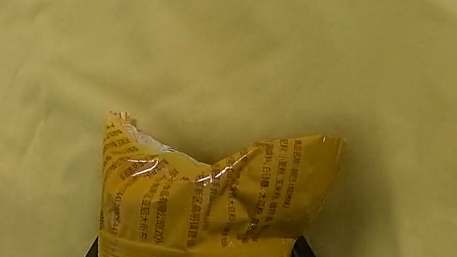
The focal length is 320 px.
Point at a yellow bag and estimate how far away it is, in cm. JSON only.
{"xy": [195, 240], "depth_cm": 8.9}
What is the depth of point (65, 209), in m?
0.15
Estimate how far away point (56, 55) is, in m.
0.14
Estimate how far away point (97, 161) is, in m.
0.14
